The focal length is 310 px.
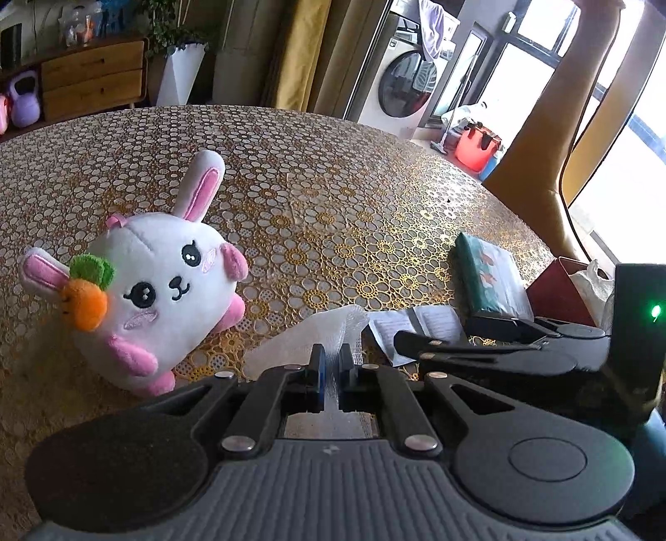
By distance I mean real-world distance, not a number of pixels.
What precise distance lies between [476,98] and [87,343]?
2923mm

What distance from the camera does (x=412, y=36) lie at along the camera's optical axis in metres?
1.273

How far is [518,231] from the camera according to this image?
460 millimetres

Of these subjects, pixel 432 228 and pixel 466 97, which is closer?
pixel 432 228

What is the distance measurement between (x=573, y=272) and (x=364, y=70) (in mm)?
1442

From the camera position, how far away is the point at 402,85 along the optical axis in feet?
5.104

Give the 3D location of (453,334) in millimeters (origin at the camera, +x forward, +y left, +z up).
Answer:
(256, -109, -51)

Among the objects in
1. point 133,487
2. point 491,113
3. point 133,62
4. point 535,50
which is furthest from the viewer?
point 491,113

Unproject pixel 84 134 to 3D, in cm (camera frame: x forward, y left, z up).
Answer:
(30.4, 34.8, 20.3)

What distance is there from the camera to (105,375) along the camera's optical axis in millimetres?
126

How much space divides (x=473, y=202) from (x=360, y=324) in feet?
1.318

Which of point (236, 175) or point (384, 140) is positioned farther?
point (384, 140)

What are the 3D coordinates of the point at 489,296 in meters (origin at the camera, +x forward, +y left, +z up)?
(0.280, -0.158, -0.019)

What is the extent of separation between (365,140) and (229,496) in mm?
528

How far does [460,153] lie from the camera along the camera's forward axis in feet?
7.024

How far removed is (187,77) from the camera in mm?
1193

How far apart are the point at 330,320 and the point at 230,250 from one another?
2.62 inches

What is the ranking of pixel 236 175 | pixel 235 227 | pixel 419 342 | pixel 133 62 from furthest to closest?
1. pixel 133 62
2. pixel 236 175
3. pixel 235 227
4. pixel 419 342

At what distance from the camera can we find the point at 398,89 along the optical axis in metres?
1.570

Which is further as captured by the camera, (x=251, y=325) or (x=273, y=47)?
(x=273, y=47)

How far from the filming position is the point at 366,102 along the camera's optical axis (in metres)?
1.530

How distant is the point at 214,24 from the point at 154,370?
5.545 ft

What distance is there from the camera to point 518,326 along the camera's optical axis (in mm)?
203
